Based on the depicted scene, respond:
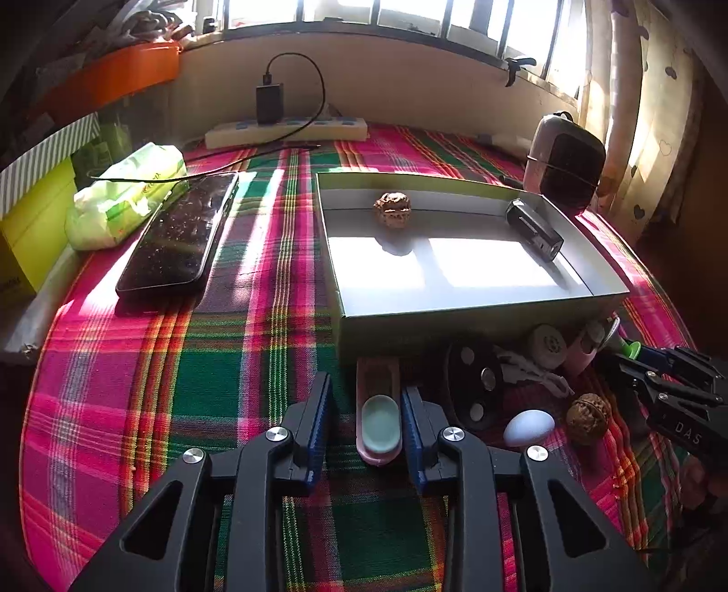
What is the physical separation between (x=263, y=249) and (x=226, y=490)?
163 millimetres

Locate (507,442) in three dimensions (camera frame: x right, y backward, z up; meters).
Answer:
(0.066, -0.106, -0.061)

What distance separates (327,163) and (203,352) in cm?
26.4

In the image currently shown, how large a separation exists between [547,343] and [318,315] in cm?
13.4

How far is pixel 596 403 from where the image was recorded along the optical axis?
0.108 m

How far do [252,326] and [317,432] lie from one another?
0.084 m

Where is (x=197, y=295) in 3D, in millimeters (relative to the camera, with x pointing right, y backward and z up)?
(-106, -156, 9)

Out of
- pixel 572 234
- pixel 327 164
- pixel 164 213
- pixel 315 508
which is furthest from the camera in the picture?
pixel 327 164

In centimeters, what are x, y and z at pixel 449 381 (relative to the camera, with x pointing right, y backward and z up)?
(3.7, -11.3, -3.1)

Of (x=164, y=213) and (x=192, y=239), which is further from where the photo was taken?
(x=164, y=213)

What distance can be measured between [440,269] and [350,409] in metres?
0.116

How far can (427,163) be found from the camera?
0.340 metres

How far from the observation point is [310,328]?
0.150 m

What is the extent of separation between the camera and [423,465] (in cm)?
7.1

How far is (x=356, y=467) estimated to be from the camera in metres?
0.107

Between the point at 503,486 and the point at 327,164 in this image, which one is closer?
the point at 503,486

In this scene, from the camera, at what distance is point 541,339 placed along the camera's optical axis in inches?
5.46

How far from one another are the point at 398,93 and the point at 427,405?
573mm

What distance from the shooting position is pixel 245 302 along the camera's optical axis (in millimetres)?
158

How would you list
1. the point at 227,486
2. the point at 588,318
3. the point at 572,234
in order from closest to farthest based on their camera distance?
the point at 227,486 < the point at 588,318 < the point at 572,234

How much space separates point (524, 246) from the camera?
23.1 centimetres

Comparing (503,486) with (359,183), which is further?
(359,183)

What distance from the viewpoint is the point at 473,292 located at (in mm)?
180
